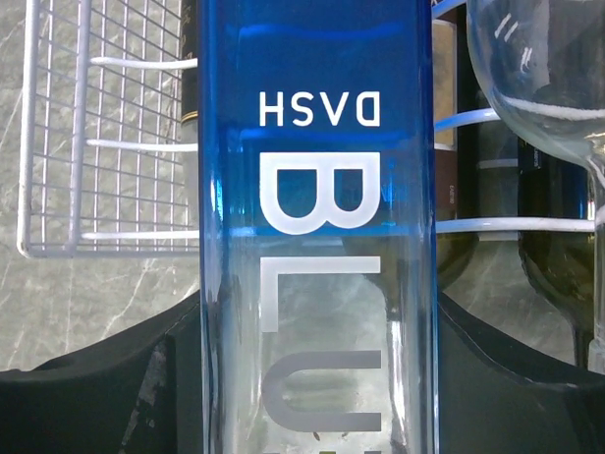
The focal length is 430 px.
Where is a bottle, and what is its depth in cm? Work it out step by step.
Pixel: (314, 68)
Edge pixels: (201, 236), (434, 235)
Apparent size = sqrt((434 - 201)^2 + (236 - 235)^2) = 233 px
Real size: about 5.5 cm
Depth = focal length * real size / apparent size = 430 * 5.5 / 233 = 10.2 cm
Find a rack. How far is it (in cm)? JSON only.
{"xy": [103, 208], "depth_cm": 36.4}
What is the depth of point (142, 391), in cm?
7.8
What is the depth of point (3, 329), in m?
0.403
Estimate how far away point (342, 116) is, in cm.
10.1
